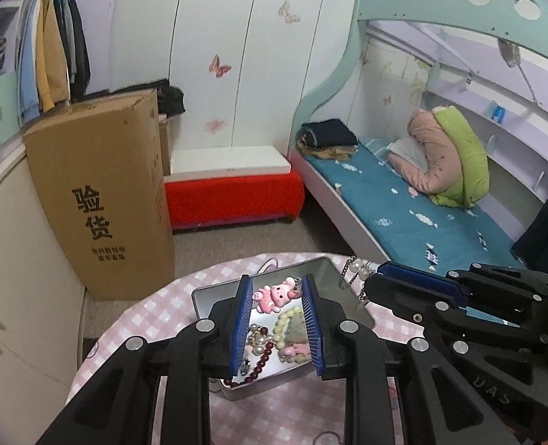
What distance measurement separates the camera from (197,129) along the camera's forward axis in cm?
130.5

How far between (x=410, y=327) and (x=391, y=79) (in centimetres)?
181.5

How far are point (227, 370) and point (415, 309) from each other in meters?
0.09

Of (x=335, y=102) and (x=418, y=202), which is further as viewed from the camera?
(x=335, y=102)

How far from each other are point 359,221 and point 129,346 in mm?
1002

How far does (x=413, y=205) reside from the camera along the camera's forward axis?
43.82 inches

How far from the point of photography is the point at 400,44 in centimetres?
119.0

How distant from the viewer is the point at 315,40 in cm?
111.9

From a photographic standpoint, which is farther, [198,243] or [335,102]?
[335,102]

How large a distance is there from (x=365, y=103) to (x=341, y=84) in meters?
0.28

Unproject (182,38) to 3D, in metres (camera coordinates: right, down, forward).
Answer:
(-0.498, -0.985, 0.914)

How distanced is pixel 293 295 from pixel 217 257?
116.7 centimetres

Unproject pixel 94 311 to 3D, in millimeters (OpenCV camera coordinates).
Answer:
(-867, 426, 841)

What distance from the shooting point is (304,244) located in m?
1.41

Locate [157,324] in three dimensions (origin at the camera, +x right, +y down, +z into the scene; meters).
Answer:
(-0.133, 0.115, 0.229)

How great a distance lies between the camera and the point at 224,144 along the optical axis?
1.43 metres

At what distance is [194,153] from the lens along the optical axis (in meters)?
1.32

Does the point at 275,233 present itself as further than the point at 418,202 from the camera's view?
Yes

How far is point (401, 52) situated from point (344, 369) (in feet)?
6.60

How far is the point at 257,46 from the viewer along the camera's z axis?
1076 millimetres

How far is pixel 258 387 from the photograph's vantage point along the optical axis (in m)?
0.16
